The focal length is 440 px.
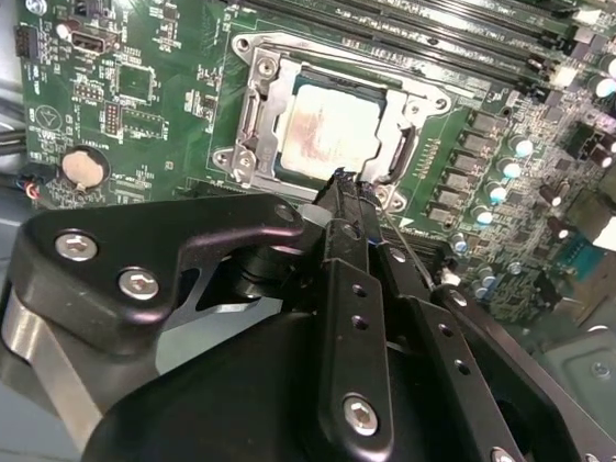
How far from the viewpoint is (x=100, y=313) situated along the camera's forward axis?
6.5cm

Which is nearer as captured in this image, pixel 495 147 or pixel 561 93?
pixel 561 93

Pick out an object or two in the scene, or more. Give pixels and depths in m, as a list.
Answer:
- cpu cover (255,103): 0.197 m

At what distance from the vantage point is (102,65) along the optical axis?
0.196 m

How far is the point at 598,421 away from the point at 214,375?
19.6 centimetres

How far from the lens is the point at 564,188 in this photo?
21.9 centimetres

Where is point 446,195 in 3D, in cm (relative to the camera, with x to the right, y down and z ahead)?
(7.0, -1.8, 22.0)

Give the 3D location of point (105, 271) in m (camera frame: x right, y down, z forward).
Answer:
(-0.032, 0.006, 0.069)

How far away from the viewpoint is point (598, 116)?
0.202 m

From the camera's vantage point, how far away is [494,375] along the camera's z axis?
0.323ft

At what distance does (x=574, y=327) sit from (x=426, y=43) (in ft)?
0.565

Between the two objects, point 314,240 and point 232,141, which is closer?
point 314,240

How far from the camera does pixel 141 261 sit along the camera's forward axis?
0.243 ft

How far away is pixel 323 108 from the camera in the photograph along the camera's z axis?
196mm

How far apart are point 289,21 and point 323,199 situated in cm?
8.4

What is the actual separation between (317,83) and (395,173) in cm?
5.9

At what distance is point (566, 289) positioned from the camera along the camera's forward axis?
0.787 ft

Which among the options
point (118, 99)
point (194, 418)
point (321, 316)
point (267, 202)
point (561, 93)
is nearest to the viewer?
point (194, 418)
